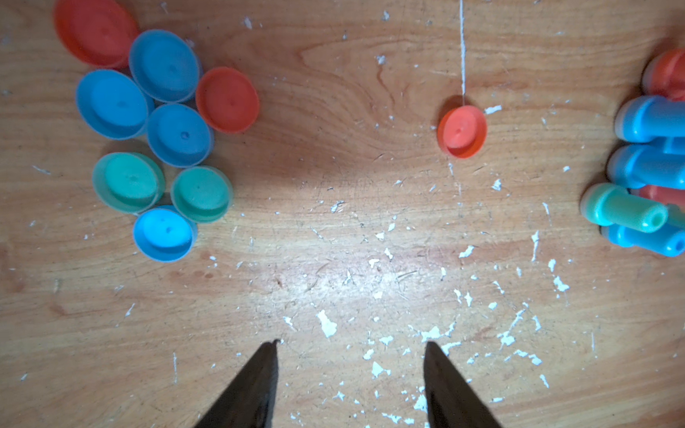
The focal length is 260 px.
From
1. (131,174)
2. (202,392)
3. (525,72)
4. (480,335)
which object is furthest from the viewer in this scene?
(480,335)

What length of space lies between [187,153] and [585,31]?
22.6 cm

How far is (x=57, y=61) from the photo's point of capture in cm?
11.1

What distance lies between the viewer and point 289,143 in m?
0.135

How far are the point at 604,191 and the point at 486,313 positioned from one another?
0.348 ft

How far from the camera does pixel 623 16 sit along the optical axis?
14.5 centimetres

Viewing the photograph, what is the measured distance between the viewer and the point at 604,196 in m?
0.164

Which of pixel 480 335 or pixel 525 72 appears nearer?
pixel 525 72

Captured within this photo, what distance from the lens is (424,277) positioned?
6.78 inches

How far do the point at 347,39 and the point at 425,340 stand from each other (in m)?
0.185

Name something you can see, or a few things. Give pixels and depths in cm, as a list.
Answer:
- stamps (656, 172): 14.8 cm

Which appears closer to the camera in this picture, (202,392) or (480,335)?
(202,392)

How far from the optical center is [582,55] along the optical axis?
0.484 feet

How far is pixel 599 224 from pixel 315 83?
203mm

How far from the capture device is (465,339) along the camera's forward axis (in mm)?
194

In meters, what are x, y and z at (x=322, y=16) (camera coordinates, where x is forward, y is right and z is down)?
(0.121, -0.009, -0.087)

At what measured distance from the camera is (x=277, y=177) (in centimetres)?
13.9

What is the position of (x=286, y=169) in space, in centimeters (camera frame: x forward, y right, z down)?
(13.9, -2.9, -2.2)
